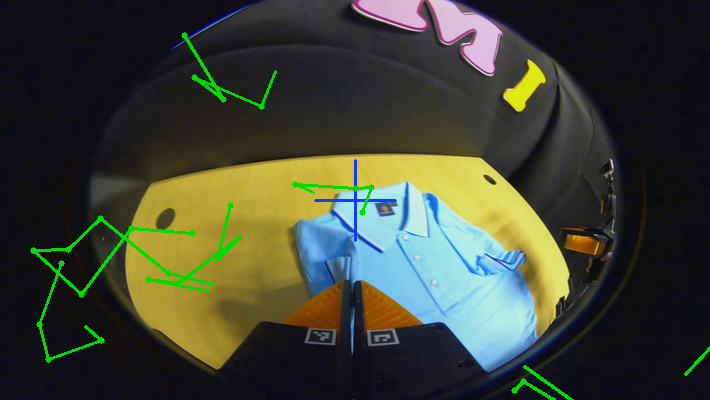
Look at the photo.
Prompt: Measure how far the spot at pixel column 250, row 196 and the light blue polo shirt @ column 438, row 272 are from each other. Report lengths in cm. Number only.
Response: 32.1

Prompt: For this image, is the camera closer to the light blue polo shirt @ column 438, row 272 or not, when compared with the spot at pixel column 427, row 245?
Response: yes

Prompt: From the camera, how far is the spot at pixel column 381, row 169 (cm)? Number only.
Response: 37.8

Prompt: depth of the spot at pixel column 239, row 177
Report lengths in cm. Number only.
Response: 28.6

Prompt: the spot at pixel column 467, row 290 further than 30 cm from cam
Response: no

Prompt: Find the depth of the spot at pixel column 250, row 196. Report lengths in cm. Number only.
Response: 26.3

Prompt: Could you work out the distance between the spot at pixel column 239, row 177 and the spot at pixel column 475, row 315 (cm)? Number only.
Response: 47.9

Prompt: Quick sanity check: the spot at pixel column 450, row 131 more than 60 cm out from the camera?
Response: no

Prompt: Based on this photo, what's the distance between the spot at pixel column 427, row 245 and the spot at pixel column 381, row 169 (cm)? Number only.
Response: 20.8

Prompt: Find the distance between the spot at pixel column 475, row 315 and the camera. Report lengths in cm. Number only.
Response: 16.4

